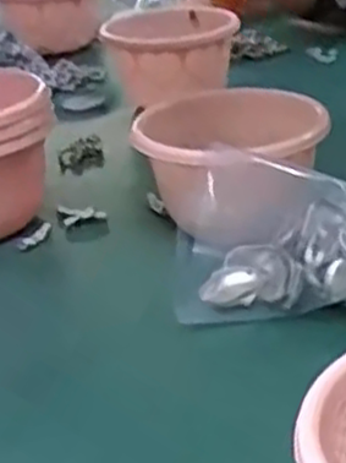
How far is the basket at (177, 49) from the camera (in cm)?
97.3
